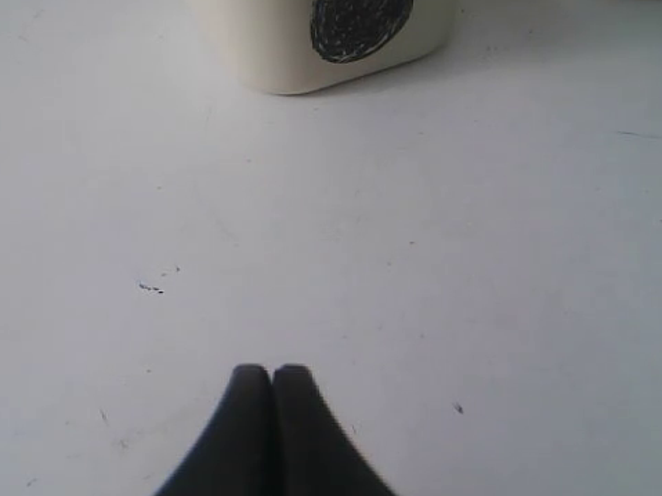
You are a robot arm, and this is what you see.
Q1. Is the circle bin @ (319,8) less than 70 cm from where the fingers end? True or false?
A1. true

